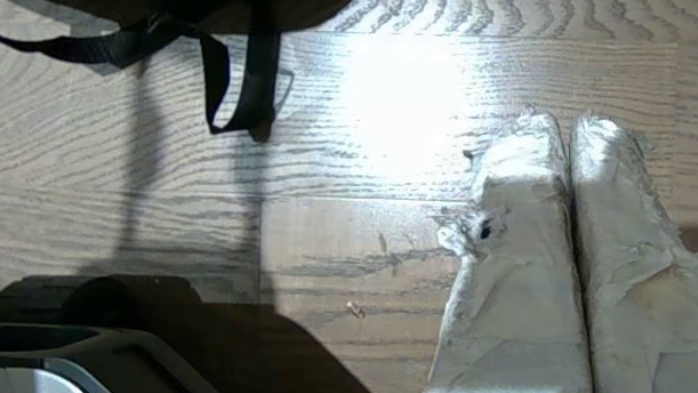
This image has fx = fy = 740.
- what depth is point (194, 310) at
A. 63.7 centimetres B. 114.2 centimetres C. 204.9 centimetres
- A
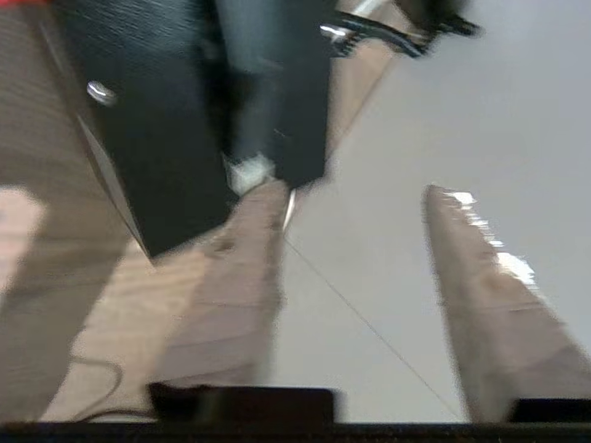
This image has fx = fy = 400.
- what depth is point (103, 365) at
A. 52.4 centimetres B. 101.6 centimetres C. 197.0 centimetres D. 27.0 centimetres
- A
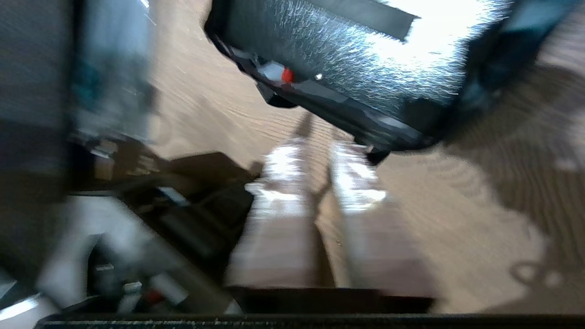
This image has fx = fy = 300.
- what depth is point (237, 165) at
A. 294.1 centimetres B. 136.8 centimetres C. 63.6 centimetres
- C
